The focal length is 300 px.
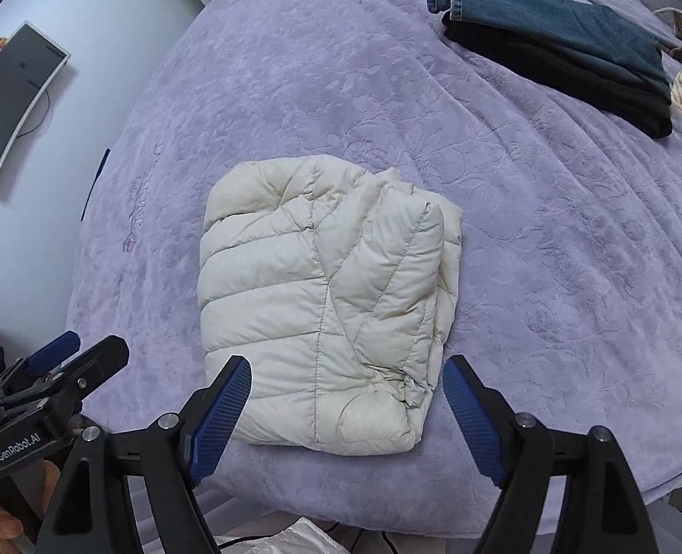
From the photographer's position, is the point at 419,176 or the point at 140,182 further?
the point at 140,182

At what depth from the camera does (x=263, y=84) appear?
380mm

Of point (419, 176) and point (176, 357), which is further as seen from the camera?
point (176, 357)

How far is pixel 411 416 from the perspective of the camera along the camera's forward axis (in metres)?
0.193

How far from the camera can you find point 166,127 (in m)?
0.450

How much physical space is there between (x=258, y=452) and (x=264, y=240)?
0.220m

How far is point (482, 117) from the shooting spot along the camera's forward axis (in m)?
0.256

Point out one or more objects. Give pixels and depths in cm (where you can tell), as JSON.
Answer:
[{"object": "bed", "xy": [531, 134], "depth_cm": 24.2}, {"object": "monitor", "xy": [6, 102]}]

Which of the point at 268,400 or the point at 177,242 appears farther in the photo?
the point at 177,242

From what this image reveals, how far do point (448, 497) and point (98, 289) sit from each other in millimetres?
646

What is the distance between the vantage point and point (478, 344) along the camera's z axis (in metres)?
0.214

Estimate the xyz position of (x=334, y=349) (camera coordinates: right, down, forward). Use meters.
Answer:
(-0.005, 0.054, 0.218)

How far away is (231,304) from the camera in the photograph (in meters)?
0.259

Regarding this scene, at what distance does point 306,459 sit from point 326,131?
0.350m

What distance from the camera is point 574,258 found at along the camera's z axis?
0.664 ft

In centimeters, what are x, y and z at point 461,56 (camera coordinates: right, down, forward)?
(15.5, -28.7, 28.3)

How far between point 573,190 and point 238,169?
35.1cm

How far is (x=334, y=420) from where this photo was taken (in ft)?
0.658
